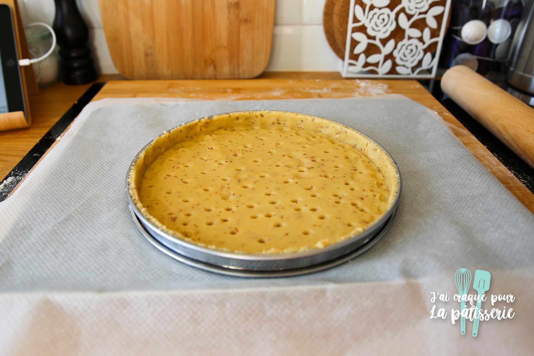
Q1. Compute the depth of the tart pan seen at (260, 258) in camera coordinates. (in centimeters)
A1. 42.2

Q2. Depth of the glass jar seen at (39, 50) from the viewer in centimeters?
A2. 84.5

